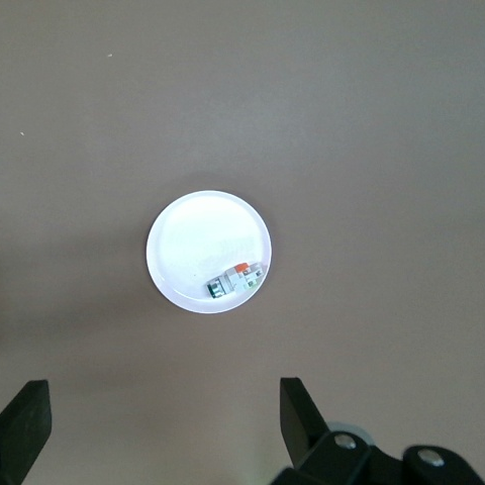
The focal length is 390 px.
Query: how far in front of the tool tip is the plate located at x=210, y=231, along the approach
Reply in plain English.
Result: About 16.8 in.
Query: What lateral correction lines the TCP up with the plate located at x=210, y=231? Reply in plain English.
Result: Probably 1.7 in to the right.
